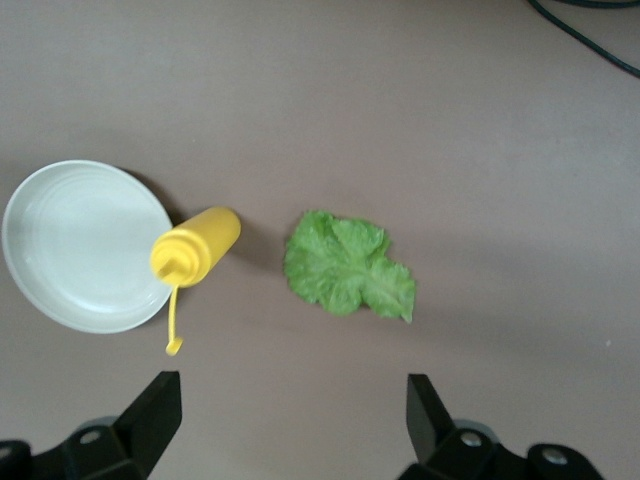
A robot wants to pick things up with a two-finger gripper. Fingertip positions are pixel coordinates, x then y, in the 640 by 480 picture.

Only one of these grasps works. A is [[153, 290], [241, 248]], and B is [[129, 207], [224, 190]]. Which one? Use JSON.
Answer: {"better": "A", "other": "misses"}

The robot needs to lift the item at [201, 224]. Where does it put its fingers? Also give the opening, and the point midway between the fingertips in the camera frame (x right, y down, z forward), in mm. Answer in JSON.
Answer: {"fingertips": [[147, 264], [235, 253]], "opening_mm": 76, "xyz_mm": [-110, 15, 322]}

